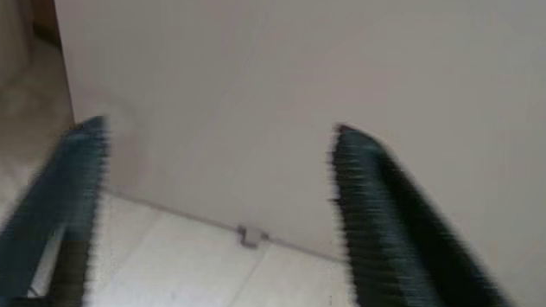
Query: Which has the larger distance to the camera, the point at column 58, row 103 or the point at column 201, row 131?
Result: The point at column 58, row 103.
Query: Tell me the distance between the point at column 201, row 131 and the point at column 171, row 52.
Result: About 138 mm.
Query: Distance of the point at column 171, row 52 from the lens?
Result: About 684 mm.
Query: Along the viewing direction, how far away is the point at column 237, row 163?
Result: About 817 mm.
Query: How far back from the lens is the point at column 253, row 134?
Result: About 763 mm.
